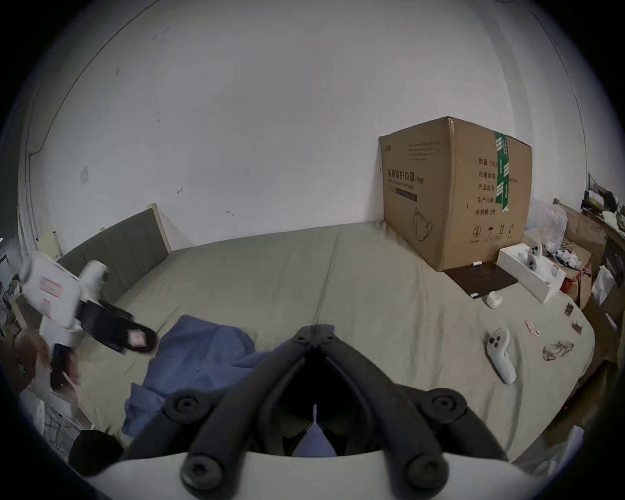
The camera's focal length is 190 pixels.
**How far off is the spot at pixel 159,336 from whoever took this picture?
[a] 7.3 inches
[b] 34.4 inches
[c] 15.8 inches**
c

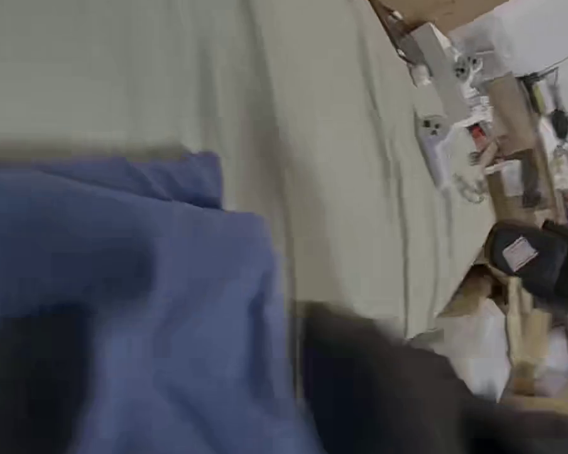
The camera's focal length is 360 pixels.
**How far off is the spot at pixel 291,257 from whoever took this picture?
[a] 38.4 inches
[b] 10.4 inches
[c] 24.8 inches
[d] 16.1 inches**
b

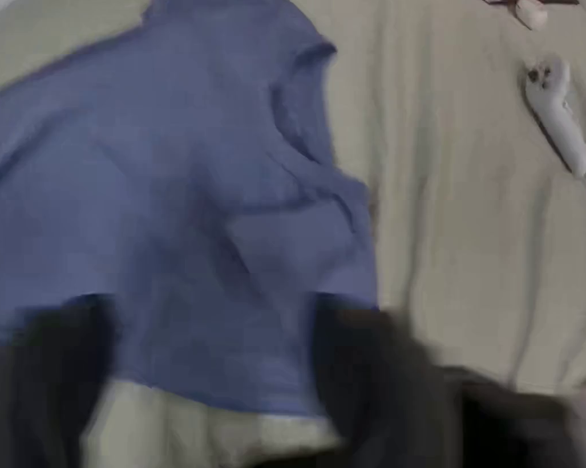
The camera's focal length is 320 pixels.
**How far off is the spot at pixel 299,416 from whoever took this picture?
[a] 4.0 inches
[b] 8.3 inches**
b

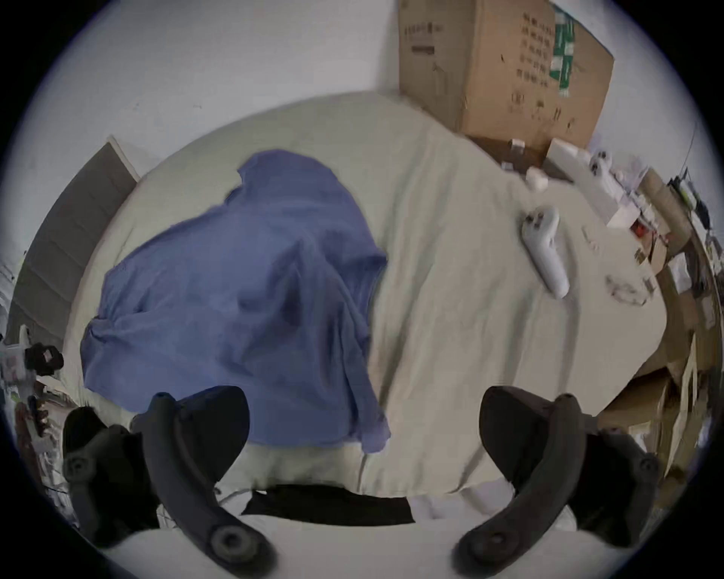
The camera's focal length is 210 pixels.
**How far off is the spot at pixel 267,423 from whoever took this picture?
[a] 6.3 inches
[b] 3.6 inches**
a

